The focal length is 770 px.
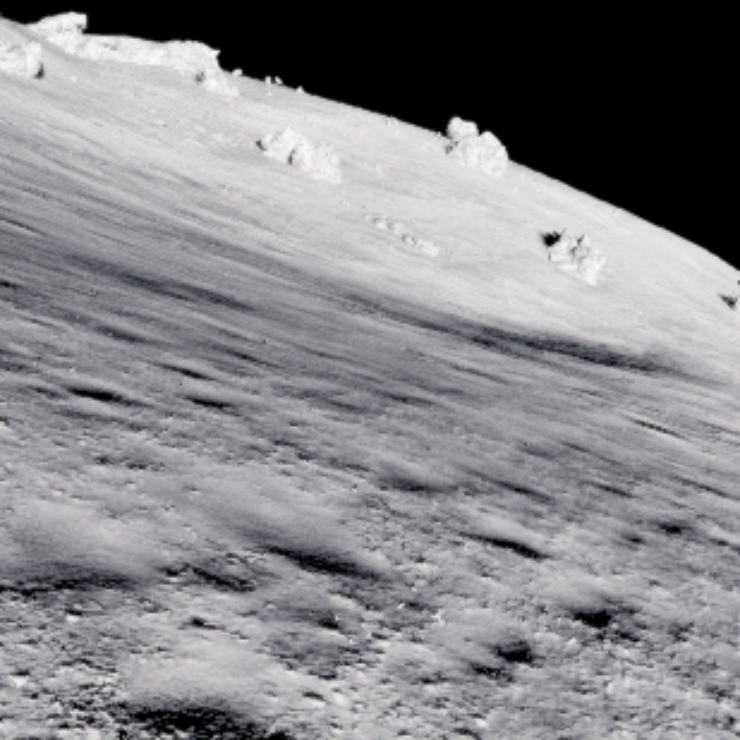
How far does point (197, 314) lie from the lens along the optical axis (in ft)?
41.6

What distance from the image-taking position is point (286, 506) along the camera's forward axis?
5647 millimetres

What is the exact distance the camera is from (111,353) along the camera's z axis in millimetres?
8239

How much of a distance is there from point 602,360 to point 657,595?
1210 inches

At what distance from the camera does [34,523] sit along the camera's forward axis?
4.12 meters

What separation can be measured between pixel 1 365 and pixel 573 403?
13661mm

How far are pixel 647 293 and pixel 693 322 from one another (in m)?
5.00

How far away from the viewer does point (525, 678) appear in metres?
4.43

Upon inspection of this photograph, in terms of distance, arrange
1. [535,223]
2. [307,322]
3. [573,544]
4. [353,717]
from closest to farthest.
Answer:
[353,717] → [573,544] → [307,322] → [535,223]

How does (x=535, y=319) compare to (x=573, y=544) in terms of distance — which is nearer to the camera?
(x=573, y=544)

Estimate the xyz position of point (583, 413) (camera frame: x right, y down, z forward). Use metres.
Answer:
(4.60, 1.00, 16.57)

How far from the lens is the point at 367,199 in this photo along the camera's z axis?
207 ft

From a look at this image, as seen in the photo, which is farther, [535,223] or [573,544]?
[535,223]

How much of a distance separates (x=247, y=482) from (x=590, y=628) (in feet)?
9.23

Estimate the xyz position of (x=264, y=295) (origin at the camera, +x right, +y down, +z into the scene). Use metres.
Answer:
(-2.57, -1.71, 19.09)

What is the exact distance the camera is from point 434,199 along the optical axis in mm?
70611

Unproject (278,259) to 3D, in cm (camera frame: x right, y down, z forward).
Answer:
(-404, -470, 3498)

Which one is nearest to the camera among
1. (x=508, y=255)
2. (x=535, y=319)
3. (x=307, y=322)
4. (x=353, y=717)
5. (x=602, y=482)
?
(x=353, y=717)

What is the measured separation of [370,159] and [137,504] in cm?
7249

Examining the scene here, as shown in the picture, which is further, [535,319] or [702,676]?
[535,319]

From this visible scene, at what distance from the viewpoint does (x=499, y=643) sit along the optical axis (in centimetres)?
476

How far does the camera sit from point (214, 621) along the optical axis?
12.5 feet

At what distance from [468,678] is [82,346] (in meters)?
5.67
